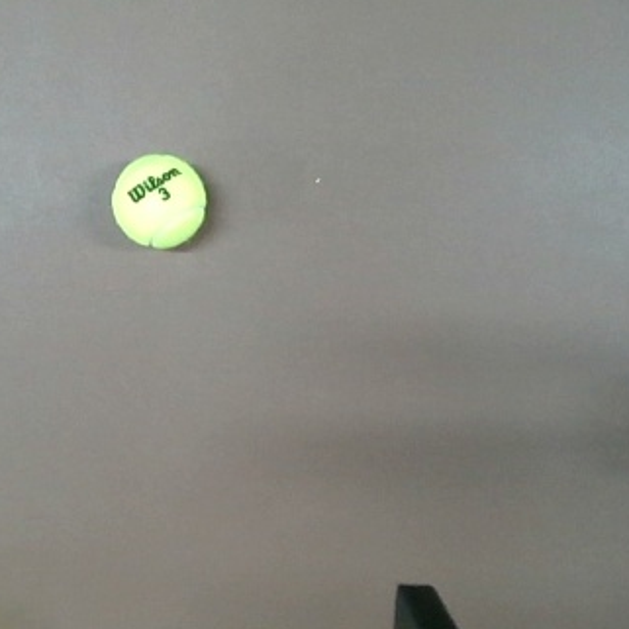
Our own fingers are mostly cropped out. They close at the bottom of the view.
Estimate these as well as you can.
fingers -> the ball at (x=159, y=193): lateral, vertical, depth?
[a] left: 33 mm, up: 132 mm, forward: 384 mm
[b] right: 33 mm, up: 132 mm, forward: 384 mm
[c] left: 33 mm, down: 132 mm, forward: 384 mm
[d] right: 33 mm, down: 132 mm, forward: 384 mm
a
